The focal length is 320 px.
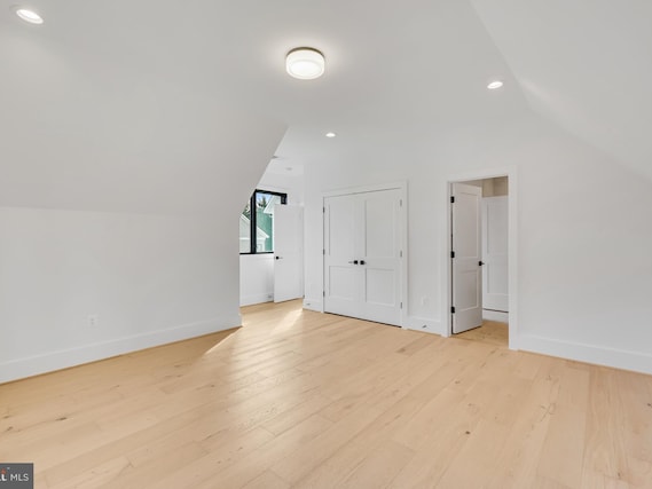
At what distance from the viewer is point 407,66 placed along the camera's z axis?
95.7 inches

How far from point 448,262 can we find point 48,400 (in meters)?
4.14

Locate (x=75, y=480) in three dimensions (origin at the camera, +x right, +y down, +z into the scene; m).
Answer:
(-1.27, 1.19, 1.57)

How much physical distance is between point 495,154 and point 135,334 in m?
4.56

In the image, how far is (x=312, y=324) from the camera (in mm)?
4556

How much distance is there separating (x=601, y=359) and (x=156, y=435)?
385 cm

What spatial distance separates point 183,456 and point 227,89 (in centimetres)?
273

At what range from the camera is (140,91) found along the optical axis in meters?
2.53

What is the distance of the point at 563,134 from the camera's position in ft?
10.5

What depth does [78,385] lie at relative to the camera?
8.78ft

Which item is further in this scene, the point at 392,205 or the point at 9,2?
the point at 392,205

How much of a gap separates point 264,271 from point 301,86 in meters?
4.18

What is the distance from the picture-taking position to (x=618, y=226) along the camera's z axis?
2992 millimetres

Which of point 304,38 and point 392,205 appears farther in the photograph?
point 392,205

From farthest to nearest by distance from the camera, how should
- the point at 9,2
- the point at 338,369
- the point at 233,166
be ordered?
1. the point at 233,166
2. the point at 338,369
3. the point at 9,2

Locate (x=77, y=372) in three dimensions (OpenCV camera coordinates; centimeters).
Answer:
(-234, 121, 294)

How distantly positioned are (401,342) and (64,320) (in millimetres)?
3552

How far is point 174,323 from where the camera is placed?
385 cm

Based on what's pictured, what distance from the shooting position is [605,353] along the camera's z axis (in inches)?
120

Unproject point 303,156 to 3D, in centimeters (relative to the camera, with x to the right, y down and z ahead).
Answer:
(-37, -141, 505)

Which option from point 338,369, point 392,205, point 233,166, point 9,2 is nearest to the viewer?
point 9,2

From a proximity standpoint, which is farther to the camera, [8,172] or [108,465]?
[8,172]

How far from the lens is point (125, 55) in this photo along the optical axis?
217 cm
